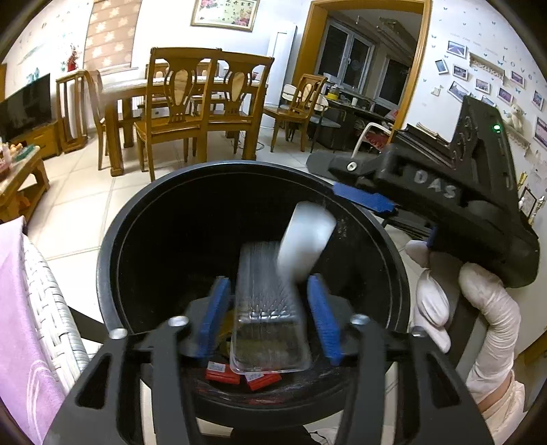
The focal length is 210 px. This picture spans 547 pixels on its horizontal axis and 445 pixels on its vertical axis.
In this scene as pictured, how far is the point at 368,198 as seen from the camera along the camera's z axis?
16.8cm

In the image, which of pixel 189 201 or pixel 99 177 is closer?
pixel 189 201

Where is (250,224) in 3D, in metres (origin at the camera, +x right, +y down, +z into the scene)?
(-0.025, -0.008, 0.292)

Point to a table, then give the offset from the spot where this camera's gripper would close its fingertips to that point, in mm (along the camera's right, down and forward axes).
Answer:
[129,86], offset (-1025, -1085, 888)

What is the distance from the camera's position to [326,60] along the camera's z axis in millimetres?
2952

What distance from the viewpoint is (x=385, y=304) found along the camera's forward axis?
17.0cm

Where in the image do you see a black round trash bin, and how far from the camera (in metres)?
[144, 205], 0.180 metres

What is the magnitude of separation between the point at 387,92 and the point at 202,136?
4657mm

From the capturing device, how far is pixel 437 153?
1040mm

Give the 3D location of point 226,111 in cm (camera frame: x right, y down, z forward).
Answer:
(-32.5, -89.7, 139.9)

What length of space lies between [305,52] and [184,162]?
2714mm

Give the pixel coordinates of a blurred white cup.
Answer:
(306, 240)

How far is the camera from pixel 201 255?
286 mm

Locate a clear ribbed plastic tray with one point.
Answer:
(267,318)

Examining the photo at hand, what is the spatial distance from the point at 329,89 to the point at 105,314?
11.140 ft

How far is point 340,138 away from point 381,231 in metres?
2.948

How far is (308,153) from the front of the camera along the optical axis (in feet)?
8.222

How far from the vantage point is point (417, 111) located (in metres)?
1.391

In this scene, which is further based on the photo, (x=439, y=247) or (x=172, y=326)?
(x=439, y=247)

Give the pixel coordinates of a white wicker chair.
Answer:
[51, 308]

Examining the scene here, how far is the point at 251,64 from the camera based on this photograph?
1108mm
